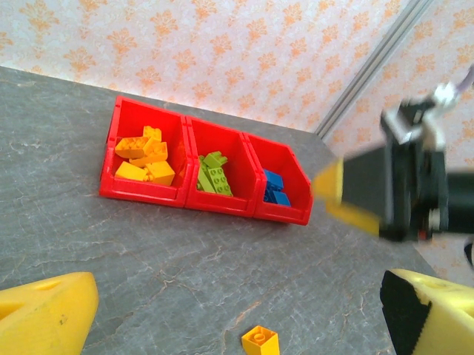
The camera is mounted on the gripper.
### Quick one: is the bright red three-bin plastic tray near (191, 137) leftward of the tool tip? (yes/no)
yes

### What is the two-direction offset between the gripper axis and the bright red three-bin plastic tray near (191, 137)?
77 mm to the left and 78 mm down

